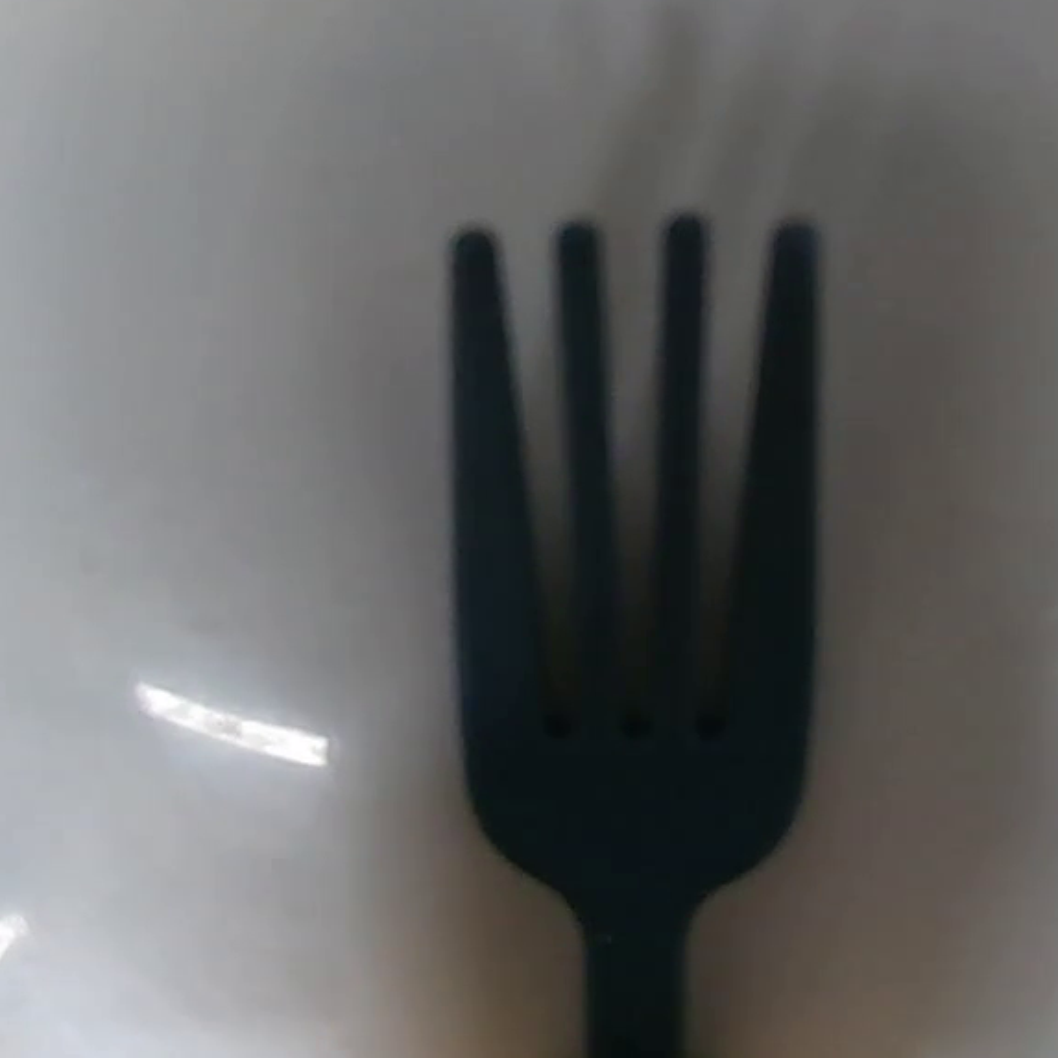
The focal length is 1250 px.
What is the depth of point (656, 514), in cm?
7.1
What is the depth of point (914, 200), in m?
0.070
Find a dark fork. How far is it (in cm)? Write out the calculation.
Pixel: (623, 798)
Edge pixels: (464, 740), (805, 740)
Size in the image = 805 - 464 = 341 px
Physical size: about 2.1 cm
Depth = focal length * physical size / size in the image = 1250 * 2.1 / 341 = 7.7 cm
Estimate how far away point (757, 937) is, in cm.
8.4
